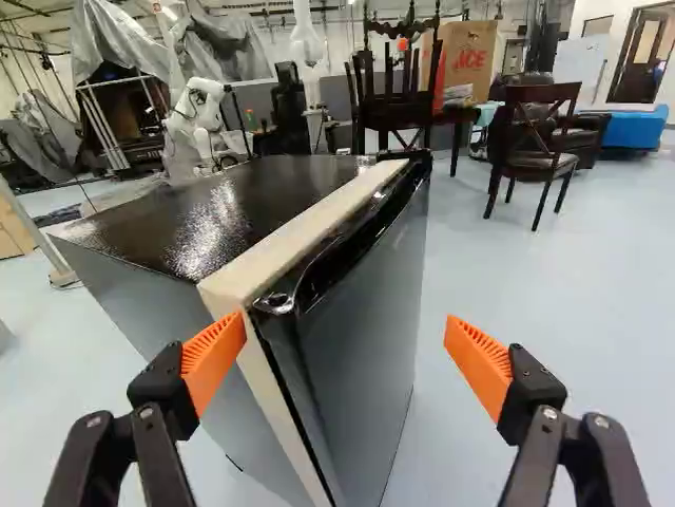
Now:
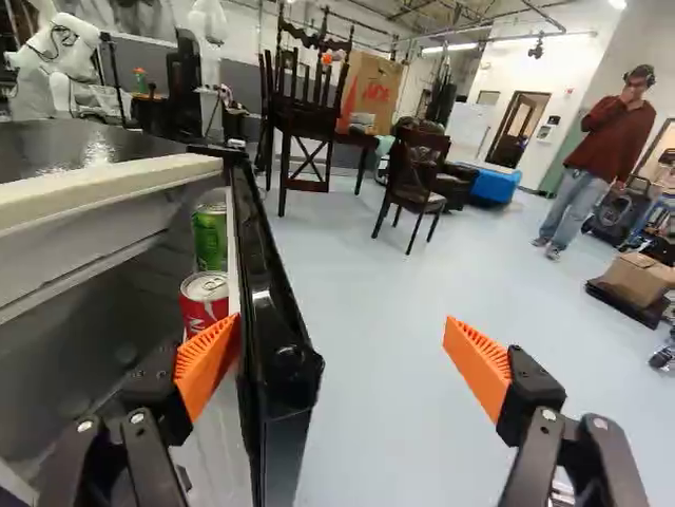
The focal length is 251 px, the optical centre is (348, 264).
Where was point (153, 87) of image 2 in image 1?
[264, 121]
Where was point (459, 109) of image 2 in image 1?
[562, 49]
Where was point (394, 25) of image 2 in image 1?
out of view
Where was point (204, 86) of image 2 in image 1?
[308, 108]
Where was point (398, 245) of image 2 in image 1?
[518, 222]
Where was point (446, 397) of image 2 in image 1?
[632, 390]
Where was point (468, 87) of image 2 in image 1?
[567, 20]
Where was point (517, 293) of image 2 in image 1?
out of view
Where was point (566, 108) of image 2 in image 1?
out of view
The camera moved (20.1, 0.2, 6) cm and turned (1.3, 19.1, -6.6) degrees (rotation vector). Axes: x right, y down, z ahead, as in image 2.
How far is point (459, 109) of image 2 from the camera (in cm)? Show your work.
Same point in image 1: (562, 49)
Lens distortion: too large to triangulate
Depth ≈ 648.5 cm
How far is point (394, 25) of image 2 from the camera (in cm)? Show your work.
Same point in image 1: out of view, so can't triangulate
Depth ≈ 660.8 cm
